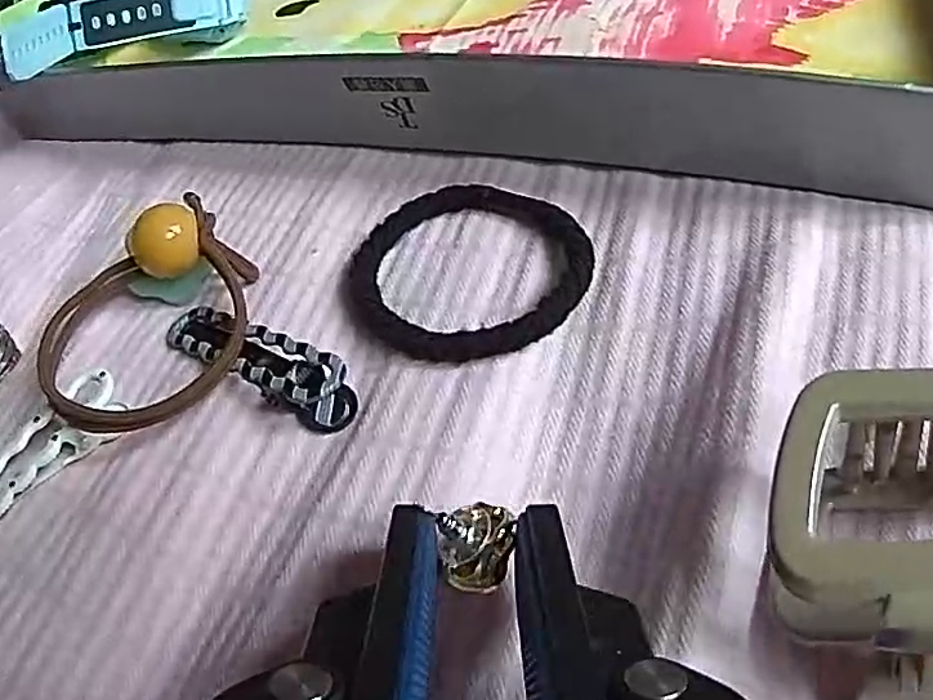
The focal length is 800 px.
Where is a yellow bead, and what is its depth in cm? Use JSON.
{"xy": [170, 235], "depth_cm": 17.6}
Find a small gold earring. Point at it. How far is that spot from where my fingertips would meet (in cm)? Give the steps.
Where the fingertips would meet: pixel (478, 548), depth ≈ 12.9 cm
Small gold earring: pixel (476, 544), depth ≈ 12.0 cm
Ahead = object depth - fingertip depth = 12.0 - 12.9 = -0.9 cm
Right of the fingertips ≈ 0.0 cm
Down from the fingertips ≈ -0.3 cm
Straight-line distance = sqrt(ahead^2 + right^2 + down^2) = sqrt((-0.9)^2 + 0.0^2 + (-0.3)^2) = 0.9 cm
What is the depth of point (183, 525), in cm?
14.0
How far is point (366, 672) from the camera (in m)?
0.077
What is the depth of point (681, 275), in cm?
16.5
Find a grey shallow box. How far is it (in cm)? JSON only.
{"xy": [615, 129], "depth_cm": 18.3}
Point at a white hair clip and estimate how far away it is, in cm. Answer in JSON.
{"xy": [9, 477], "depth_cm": 14.7}
